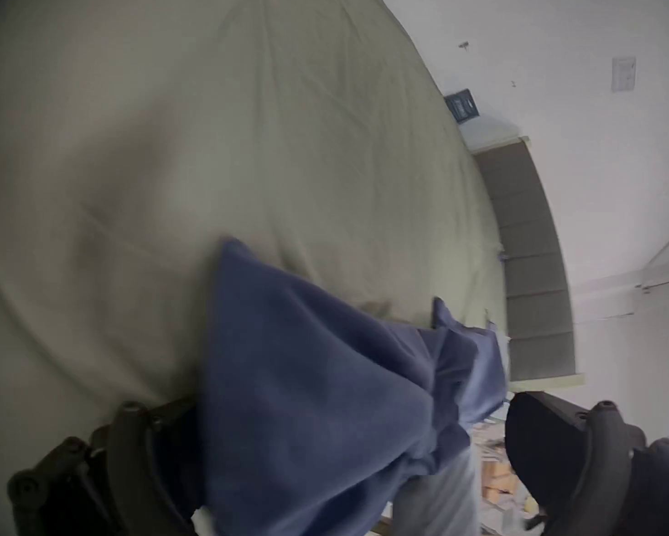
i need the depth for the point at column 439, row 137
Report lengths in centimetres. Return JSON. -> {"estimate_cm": 49.3}
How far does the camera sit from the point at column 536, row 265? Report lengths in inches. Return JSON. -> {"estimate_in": 31.8}
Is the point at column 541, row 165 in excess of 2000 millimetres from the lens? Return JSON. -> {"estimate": false}
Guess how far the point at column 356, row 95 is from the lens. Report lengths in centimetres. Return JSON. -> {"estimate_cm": 21.7}
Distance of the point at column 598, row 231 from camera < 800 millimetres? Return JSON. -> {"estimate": false}
